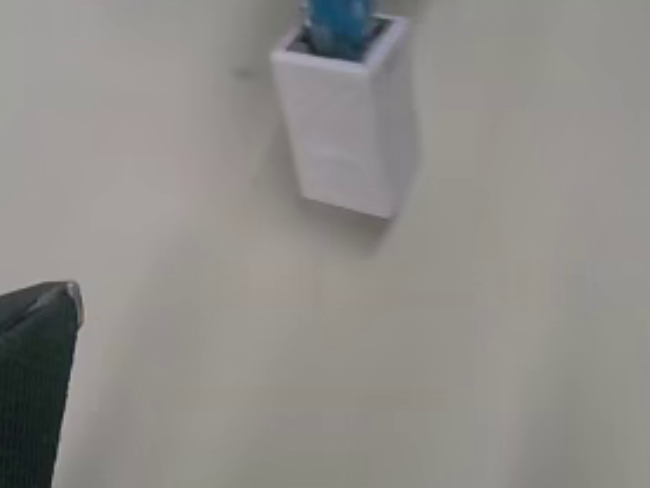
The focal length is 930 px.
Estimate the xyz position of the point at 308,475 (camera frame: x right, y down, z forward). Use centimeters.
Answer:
(-0.3, 4.1, 16.6)

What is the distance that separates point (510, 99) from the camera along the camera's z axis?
0.707 feet

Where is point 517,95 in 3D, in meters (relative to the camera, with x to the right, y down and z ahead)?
(0.045, -0.035, 0.217)

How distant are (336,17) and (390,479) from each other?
0.267 ft

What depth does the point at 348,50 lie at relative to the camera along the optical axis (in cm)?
15.8

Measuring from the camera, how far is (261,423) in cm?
17.2

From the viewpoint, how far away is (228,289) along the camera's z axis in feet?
0.617

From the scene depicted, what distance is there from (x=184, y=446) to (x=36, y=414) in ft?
0.277

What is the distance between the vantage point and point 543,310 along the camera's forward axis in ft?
0.599

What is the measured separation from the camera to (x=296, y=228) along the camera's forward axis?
0.196m

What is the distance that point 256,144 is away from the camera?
0.683ft

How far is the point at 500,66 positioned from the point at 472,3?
23 millimetres

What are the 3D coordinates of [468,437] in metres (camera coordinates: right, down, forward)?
(0.026, 0.035, 0.169)

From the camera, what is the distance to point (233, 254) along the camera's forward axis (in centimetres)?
19.3

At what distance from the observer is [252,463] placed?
0.550ft
